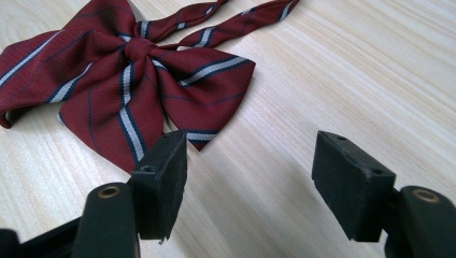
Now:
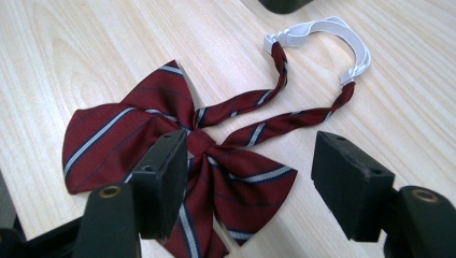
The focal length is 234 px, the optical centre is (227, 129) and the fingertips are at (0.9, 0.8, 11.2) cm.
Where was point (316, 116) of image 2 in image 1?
[271, 12]
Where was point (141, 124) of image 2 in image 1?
[77, 37]
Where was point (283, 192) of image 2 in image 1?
[242, 84]
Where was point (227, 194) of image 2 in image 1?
[177, 93]
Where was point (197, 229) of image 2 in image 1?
[143, 130]
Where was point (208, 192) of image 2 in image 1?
[154, 94]
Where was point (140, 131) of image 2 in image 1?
[76, 45]
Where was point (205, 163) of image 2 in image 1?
[150, 66]
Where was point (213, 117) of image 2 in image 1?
[158, 29]
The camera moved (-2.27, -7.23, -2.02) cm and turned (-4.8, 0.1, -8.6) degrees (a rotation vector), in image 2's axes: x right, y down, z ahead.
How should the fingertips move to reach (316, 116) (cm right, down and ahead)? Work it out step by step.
Match in image 1: (271, 12)
Lens distortion: small
Without the rotation = (271, 12) rotated by (4.8, -0.1, 8.6) degrees = (292, -5)
Parallax in y = -5 - 116 = -121 px
Pixels from centre = -5 - 129 = -134 px
Depth = (focal length * move down - pixels from centre * move ahead) / parallax = (234 * (-7.23) - (-134) * (-2.02)) / (-121) = (-1691.82 - 270.68) / (-121) = -1962.5 / (-121) = 16.2 cm
Right of the camera = (x - centre x) * depth / focal length = (316 - 227) * 16.2 / 234 = 6.2 cm
Down from the camera = (y - centre y) * depth / focal length = (116 - 129) * 16.2 / 234 = -0.9 cm
From the fingertips = (right, down, depth) - fingertips = (6.2, -0.9, 16.2) - (0.9, 0.8, 11.2) = (5.3, -1.7, 5.0) cm
Between the fingers? no
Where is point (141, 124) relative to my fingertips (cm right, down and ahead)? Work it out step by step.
Match in image 1: (77, 37)
Lens distortion: small
Without the rotation = (77, 37) rotated by (4.8, -0.1, 8.6) degrees = (88, -9)
Parallax in y = -9 - 124 = -133 px
Pixels from centre = -9 - 129 = -138 px
Depth = (focal length * move down - pixels from centre * move ahead) / parallax = (234 * (-7.23) - (-138) * (-2.02)) / (-133) = (-1691.82 - 278.76) / (-133) = -1970.58 / (-133) = 14.8 cm
Right of the camera = (x - centre x) * depth / focal length = (141 - 227) * 14.8 / 234 = -5.4 cm
Down from the camera = (y - centre y) * depth / focal length = (124 - 129) * 14.8 / 234 = -0.3 cm
From the fingertips = (right, down, depth) - fingertips = (-5.4, -0.3, 14.8) - (0.9, 0.8, 11.2) = (-6.3, -1.1, 3.6) cm
Between the fingers? no
